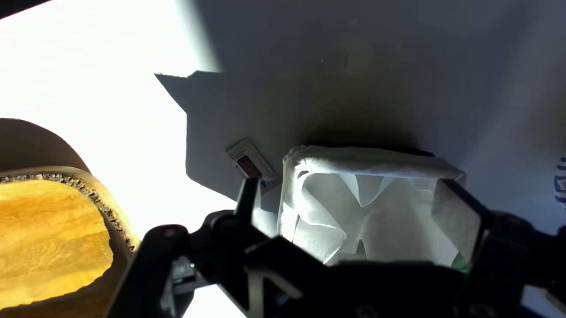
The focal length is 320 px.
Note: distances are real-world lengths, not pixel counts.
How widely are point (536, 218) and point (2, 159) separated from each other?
0.698 m

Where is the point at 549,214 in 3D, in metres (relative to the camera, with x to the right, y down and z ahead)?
(0.346, 0.071, 0.425)

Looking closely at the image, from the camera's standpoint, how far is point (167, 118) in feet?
1.277

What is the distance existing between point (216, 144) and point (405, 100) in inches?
9.03

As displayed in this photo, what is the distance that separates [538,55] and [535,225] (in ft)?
0.745

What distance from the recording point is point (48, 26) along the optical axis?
1.143ft

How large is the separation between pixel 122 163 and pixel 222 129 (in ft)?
0.460

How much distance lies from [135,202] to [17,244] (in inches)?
6.13

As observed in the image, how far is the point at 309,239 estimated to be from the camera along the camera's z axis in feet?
1.263

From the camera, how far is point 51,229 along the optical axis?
0.416 m

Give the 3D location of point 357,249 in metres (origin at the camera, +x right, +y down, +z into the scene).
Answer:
(0.086, 0.105, 0.384)

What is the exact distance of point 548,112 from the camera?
372 mm

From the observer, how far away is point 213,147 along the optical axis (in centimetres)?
40.2

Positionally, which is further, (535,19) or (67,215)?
(67,215)

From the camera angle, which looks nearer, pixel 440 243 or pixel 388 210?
pixel 440 243

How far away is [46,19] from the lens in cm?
34.5

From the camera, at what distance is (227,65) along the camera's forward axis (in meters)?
0.361

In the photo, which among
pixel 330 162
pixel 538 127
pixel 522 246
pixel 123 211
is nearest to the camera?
pixel 522 246

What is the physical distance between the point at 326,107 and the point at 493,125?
19.6cm

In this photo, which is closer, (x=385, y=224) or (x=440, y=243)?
(x=440, y=243)

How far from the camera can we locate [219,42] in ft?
1.151

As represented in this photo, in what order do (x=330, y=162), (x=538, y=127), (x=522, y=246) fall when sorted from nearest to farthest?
(x=522, y=246), (x=330, y=162), (x=538, y=127)

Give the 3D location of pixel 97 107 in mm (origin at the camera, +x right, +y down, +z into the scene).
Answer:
(-222, -63, 386)
